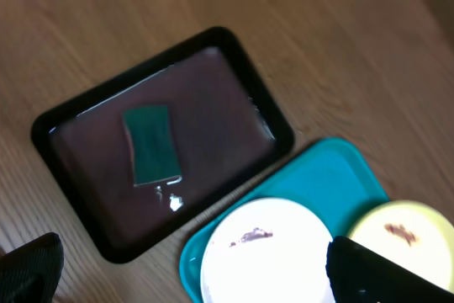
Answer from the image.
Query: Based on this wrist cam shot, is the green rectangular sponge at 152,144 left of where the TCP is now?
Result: yes
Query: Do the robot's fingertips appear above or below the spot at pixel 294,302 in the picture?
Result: above
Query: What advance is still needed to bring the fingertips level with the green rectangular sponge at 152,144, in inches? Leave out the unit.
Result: 9.7
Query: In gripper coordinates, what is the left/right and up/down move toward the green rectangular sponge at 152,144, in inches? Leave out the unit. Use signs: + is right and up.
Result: [-2.1, -2.8]
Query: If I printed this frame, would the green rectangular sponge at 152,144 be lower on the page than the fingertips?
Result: no
